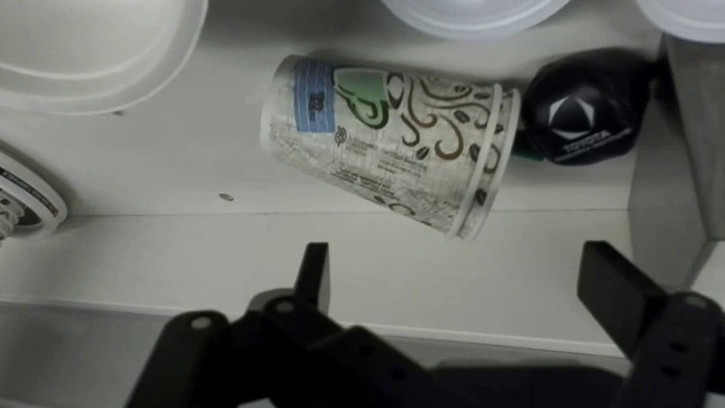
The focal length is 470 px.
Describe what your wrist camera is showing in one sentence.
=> Patterned paper cups lie on their side on a pale shelf-like surface next to a black Toyota-branded object, with white round containers around them and black gripper fingers in the foreground.
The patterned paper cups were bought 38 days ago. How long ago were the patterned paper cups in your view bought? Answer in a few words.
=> 38 days ago
quick q: the spot at (667, 167) under 89 millimeters from the cam? Return JSON.
=> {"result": false}
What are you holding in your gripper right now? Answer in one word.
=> Nothing
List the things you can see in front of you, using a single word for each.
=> Cups, containers, gripper, shelf
